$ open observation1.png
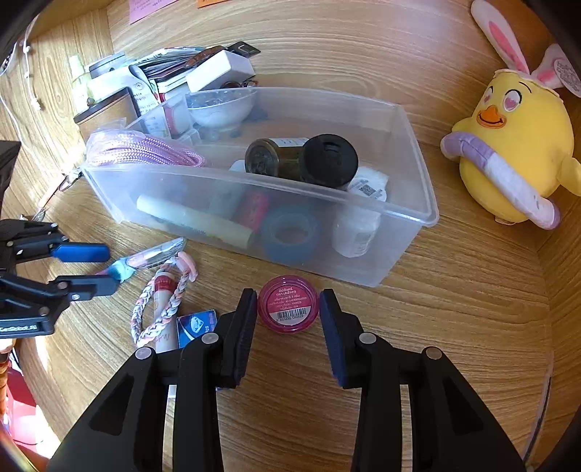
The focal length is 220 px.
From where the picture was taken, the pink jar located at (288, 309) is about 12.1 centimetres away.
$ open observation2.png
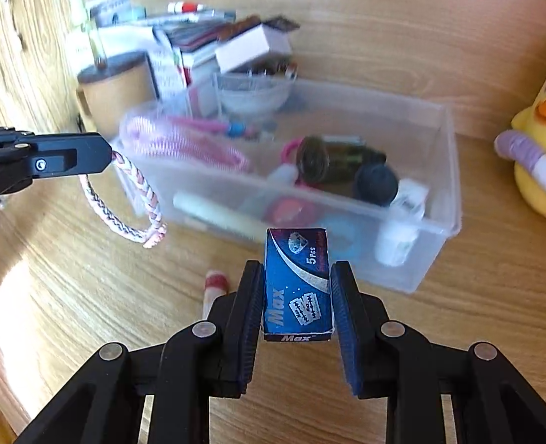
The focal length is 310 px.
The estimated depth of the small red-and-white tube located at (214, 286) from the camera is 20.3 centimetres.
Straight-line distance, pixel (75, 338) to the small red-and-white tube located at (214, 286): 12.1 centimetres.
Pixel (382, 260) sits 18.4 centimetres from the camera.
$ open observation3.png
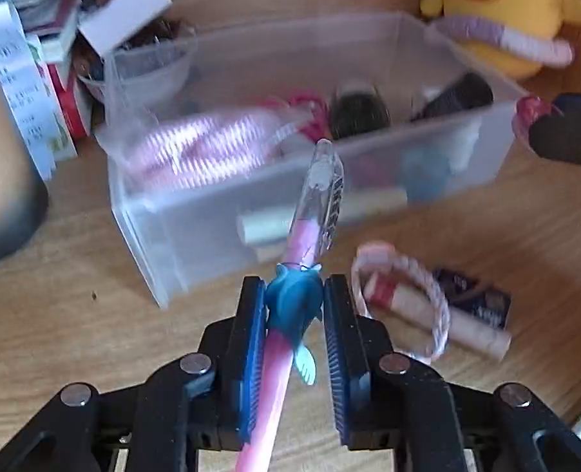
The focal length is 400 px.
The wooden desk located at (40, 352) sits 18.0 centimetres from the camera.
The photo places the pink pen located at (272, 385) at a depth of 11.6 centimetres.
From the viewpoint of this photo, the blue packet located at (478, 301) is 19.8 centimetres away.
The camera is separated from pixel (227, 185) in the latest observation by 15.8 centimetres.
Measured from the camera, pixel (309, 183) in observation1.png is 9.5 centimetres away.
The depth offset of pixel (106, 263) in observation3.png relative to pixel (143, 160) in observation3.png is 7.5 centimetres.
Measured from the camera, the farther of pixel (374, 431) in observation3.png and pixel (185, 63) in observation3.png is pixel (185, 63) in observation3.png.
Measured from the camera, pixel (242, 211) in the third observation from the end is 11.6 centimetres away.
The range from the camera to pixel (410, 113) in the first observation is 24.0 centimetres.
